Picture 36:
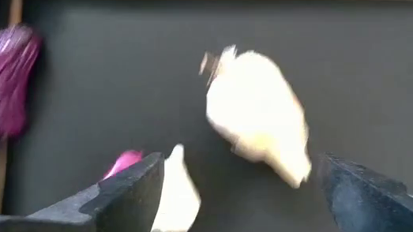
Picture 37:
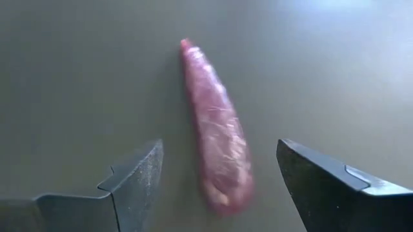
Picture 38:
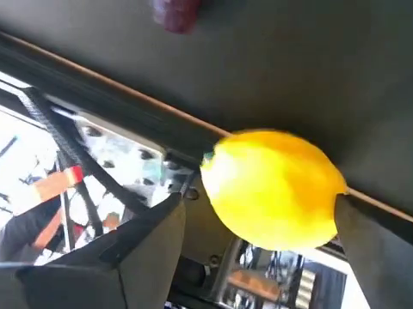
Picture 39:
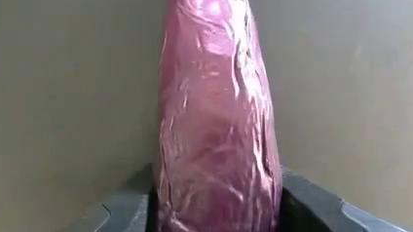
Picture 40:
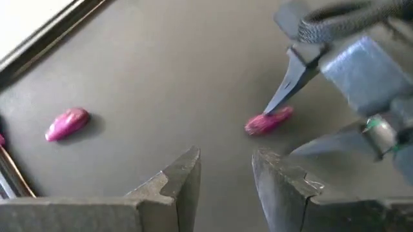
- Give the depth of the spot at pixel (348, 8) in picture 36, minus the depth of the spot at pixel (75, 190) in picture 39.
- 2.2 cm
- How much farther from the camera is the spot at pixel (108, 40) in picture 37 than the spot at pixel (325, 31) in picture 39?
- 9.6 cm
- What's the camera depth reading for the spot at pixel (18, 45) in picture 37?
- 22.4 cm
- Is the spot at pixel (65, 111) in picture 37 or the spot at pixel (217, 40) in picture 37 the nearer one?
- the spot at pixel (65, 111) in picture 37
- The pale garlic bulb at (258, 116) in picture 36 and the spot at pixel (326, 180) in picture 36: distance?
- 4.0 cm
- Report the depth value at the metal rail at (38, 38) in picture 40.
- 29.6 cm
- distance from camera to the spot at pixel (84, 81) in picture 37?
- 20.9 cm
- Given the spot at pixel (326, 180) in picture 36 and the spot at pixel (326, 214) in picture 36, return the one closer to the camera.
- the spot at pixel (326, 180) in picture 36
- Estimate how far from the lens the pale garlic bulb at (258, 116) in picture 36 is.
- 11.4 cm
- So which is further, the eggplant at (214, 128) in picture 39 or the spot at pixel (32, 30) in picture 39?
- the spot at pixel (32, 30) in picture 39
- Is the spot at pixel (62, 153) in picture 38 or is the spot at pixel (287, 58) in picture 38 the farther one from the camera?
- the spot at pixel (62, 153) in picture 38
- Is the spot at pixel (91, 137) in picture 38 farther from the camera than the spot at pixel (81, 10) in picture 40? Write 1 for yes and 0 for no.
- 0
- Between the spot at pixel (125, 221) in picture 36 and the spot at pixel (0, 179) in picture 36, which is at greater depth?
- the spot at pixel (0, 179) in picture 36
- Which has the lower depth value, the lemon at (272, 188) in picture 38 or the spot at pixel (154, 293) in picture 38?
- the spot at pixel (154, 293) in picture 38
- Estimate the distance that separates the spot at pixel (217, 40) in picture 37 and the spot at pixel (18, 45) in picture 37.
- 21.6 cm
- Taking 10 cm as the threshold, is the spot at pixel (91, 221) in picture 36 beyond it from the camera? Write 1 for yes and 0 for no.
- 0
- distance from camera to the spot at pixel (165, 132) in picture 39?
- 8.0 cm
